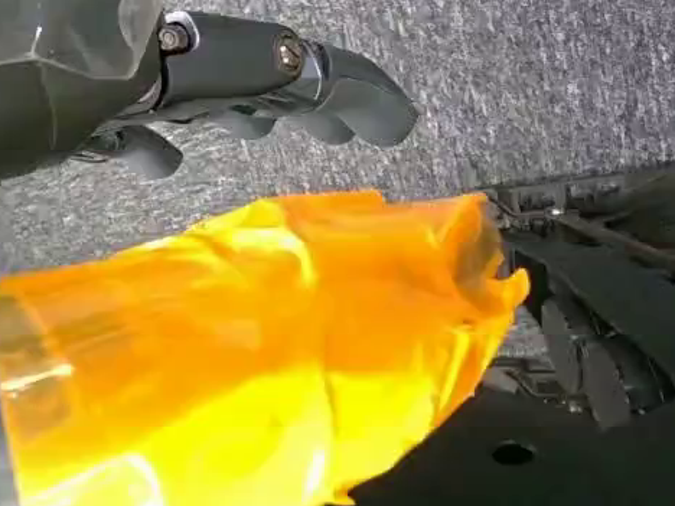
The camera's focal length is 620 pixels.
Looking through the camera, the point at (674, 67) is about 54.2 cm away.
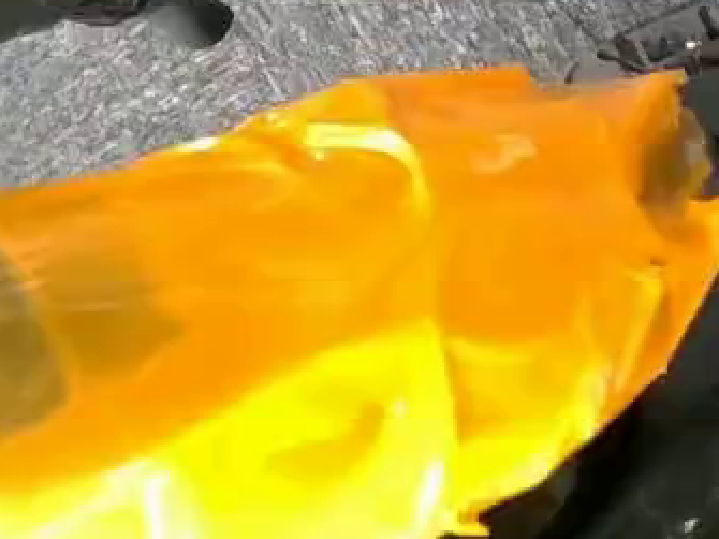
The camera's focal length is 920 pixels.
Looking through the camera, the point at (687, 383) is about 14.2 cm away.
